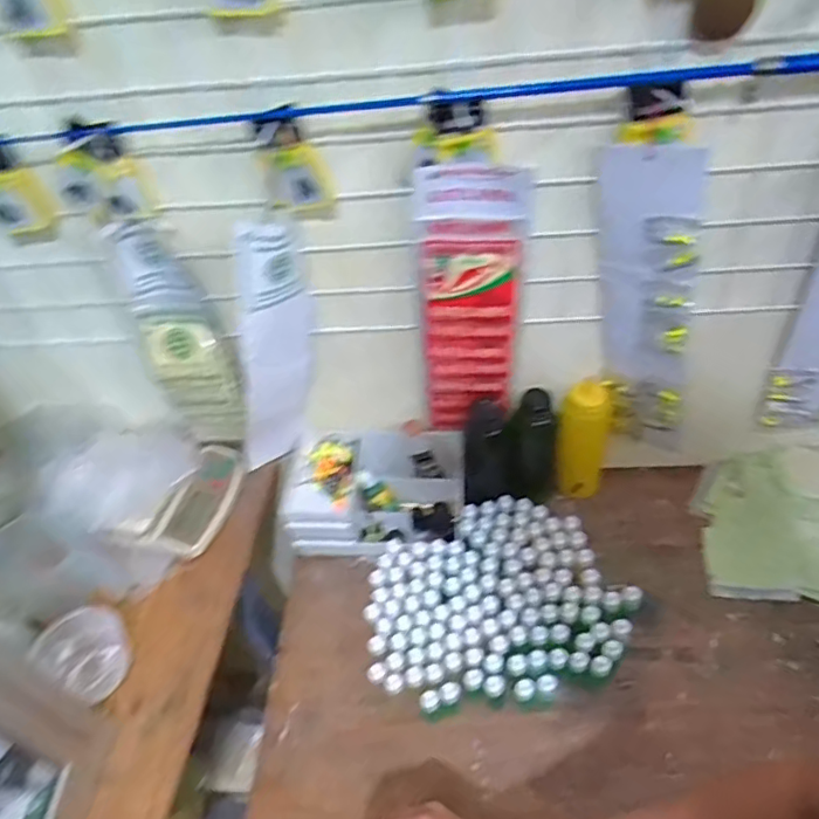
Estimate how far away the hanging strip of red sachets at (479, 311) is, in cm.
75.1
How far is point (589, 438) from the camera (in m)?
0.85
